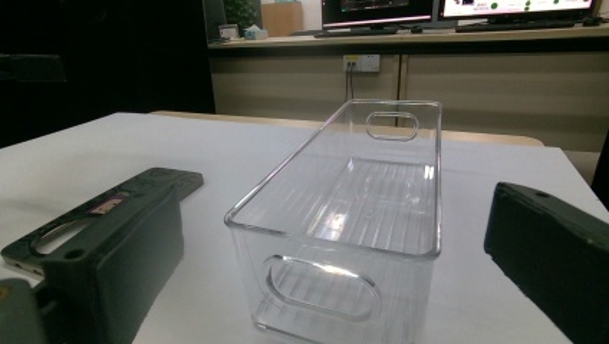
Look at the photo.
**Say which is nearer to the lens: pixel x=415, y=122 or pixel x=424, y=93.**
Pixel x=415, y=122

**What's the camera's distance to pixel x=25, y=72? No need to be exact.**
283 millimeters

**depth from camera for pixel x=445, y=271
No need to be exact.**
211 millimeters

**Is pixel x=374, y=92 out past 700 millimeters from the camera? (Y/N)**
Y

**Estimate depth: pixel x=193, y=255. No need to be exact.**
241 millimeters

